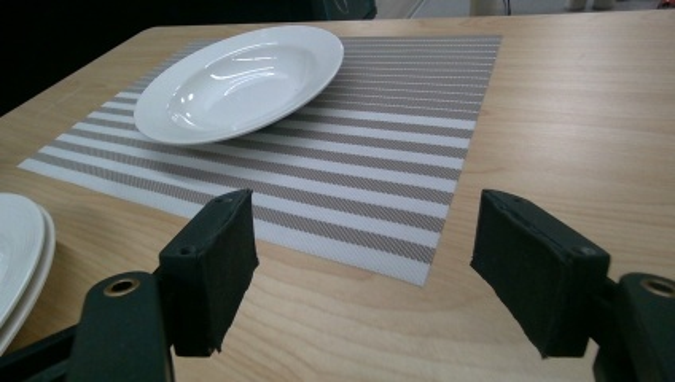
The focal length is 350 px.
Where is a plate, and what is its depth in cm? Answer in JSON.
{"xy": [249, 78], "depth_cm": 38.9}
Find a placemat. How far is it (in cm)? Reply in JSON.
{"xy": [351, 169], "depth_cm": 26.6}
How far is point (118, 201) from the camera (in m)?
0.302
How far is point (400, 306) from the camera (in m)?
0.186
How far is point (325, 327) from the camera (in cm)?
18.7
